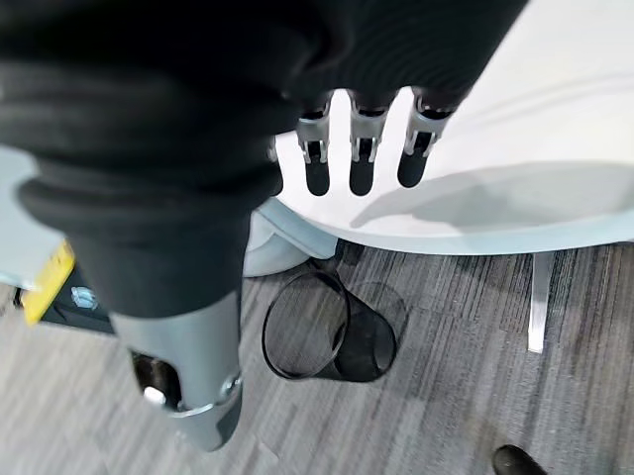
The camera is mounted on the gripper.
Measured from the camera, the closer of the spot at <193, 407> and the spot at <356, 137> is the spot at <193, 407>.
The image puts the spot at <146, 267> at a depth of 0.054 meters.
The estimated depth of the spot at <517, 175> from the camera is 0.152 meters.
